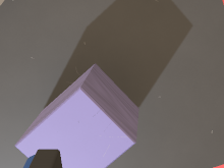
Prompt: Roughly how much farther back than the block at [84, 128] is the point at [68, 68]?
Response: 0.049 m

Prompt: Given the point at [149, 102] and the point at [79, 94], return the one closer to the camera.
Response: the point at [79, 94]

Prompt: which one is more distant the point at [176, 148] or the point at [67, 103]
Response: the point at [176, 148]

Prompt: distance camera the point at [170, 38]
Response: 0.237 m

Prompt: From the viewpoint of this shot, is the point at [116, 67] under 0.37 m away? Yes or no?
Response: yes

Prompt: Next, the distance between the block at [84, 128] and the point at [170, 38].
Response: 0.085 m

